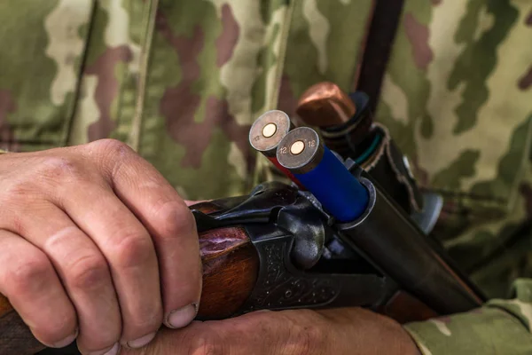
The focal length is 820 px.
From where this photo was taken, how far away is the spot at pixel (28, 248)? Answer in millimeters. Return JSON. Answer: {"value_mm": 368}
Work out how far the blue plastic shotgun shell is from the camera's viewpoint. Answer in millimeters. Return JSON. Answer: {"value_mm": 424}
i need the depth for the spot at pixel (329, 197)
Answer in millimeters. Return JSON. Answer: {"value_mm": 438}
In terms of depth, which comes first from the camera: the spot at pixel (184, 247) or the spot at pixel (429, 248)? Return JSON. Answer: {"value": "spot at pixel (184, 247)"}
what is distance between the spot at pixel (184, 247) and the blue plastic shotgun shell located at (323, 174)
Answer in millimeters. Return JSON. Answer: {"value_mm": 83}
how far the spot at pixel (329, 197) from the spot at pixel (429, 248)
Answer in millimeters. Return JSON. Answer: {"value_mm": 111}
